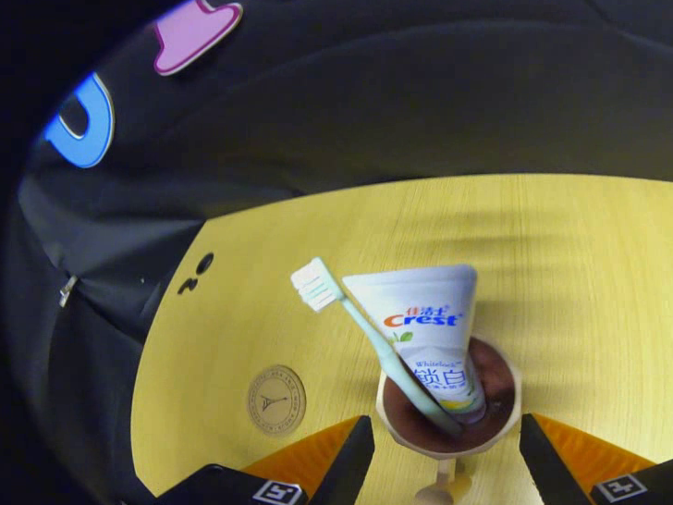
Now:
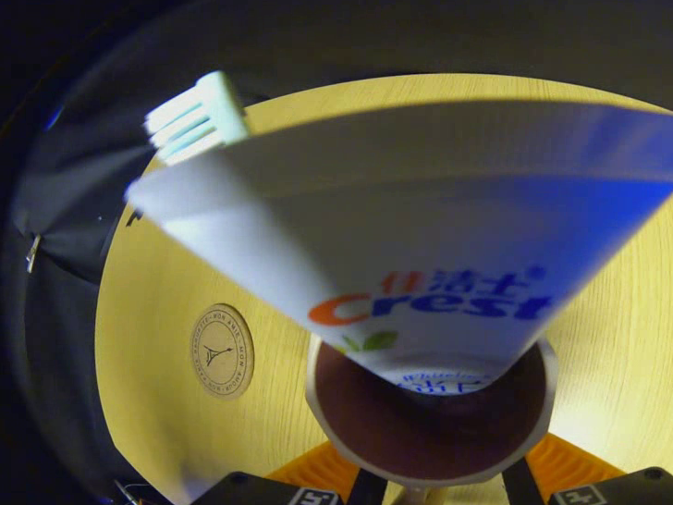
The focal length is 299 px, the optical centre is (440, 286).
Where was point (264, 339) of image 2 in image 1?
[316, 391]
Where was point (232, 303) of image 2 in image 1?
[289, 365]
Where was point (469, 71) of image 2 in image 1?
[463, 175]
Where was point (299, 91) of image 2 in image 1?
[331, 192]
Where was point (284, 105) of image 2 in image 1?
[320, 204]
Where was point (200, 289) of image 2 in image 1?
[259, 352]
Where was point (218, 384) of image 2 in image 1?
[271, 424]
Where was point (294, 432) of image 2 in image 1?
hidden
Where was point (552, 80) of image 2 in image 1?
[528, 173]
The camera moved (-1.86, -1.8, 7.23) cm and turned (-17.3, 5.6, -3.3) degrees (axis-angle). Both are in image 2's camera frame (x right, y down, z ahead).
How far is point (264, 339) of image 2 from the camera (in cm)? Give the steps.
In image 1: (316, 391)
Lens distortion: too large to triangulate
Depth by eye: about 19.2 cm
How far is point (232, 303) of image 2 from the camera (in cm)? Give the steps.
In image 1: (289, 365)
Lens distortion: too large to triangulate
Depth by eye: about 20.4 cm
